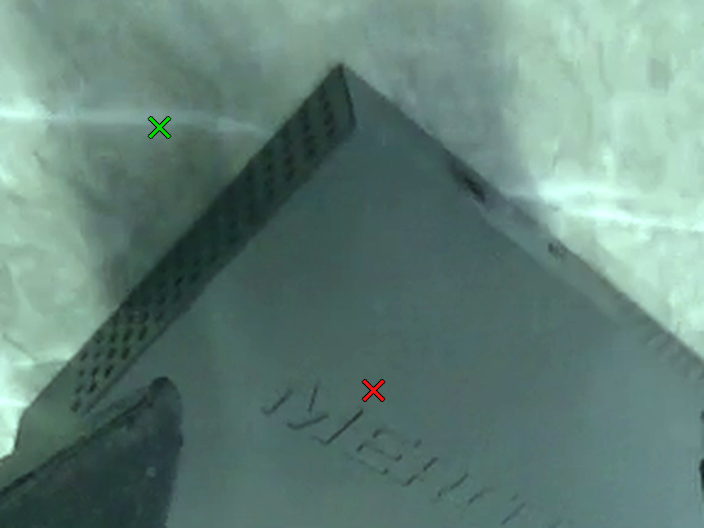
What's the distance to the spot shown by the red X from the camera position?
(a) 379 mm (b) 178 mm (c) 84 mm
b
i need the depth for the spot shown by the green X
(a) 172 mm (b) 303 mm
a
